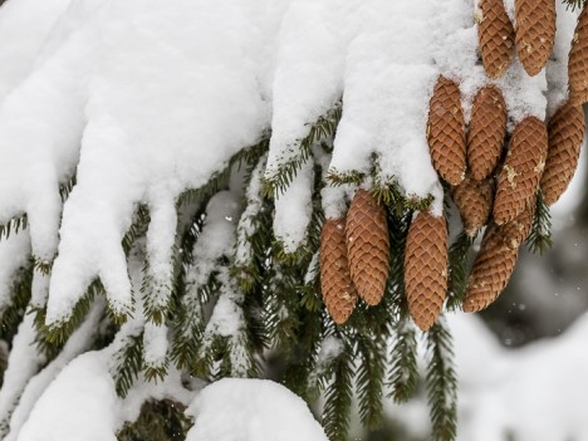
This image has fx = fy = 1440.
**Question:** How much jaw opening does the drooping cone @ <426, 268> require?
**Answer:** 0.04 meters.

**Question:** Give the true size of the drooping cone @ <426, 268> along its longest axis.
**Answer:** 0.11 meters.

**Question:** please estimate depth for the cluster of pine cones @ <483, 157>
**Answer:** 1.31 meters.

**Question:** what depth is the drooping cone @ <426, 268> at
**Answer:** 1.32 meters.

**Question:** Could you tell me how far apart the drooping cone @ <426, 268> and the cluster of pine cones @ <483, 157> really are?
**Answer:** 0.11 meters.

